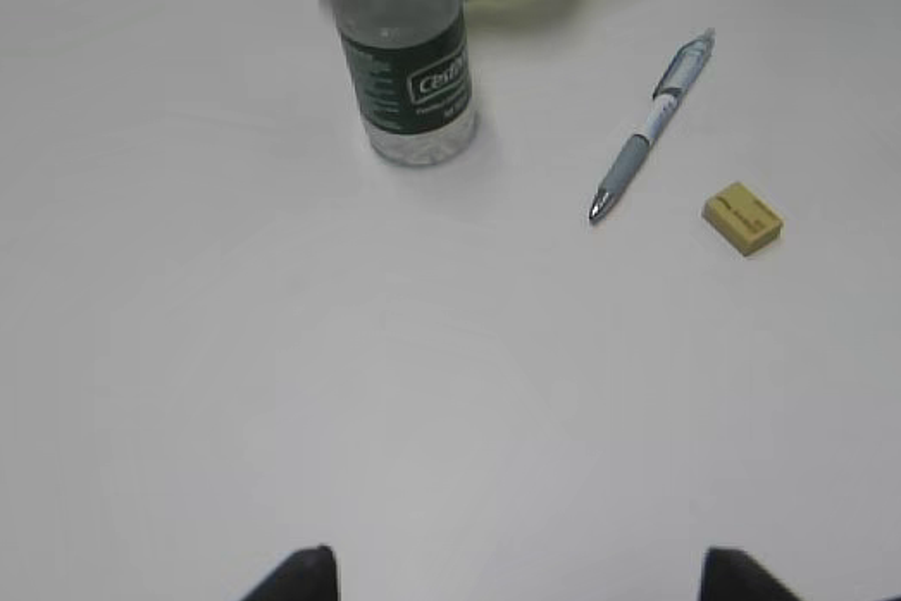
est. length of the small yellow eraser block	3 centimeters.
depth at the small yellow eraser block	40 centimeters.
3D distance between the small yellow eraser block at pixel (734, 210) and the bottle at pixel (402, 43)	17 centimeters.
